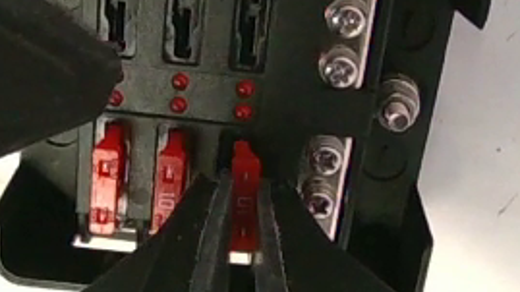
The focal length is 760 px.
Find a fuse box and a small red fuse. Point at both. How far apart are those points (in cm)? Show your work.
Fuse box: at (275, 6), depth ≈ 14.2 cm
Small red fuse: at (111, 151), depth ≈ 15.0 cm
Offset across the image ≈ 4.2 cm
Depth offset = 15.0 − 14.2 = 0.8 cm
Distance = √(offset across the image² + depth offset²) = √(4.2² + 0.8²) = 4.3 cm
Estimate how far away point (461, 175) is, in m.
0.189
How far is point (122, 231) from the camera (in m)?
0.161
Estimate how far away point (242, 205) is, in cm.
12.2
